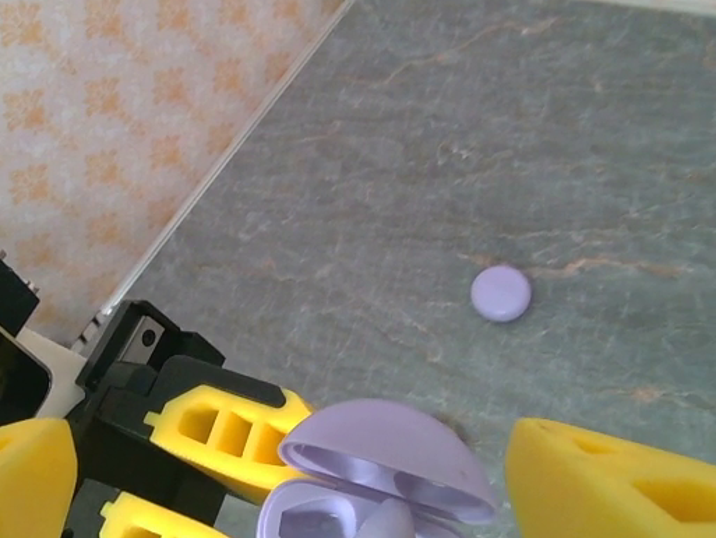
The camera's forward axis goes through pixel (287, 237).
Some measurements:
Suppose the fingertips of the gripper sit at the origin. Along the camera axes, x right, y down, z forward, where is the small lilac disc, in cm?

(18.2, 1.0, 37.3)

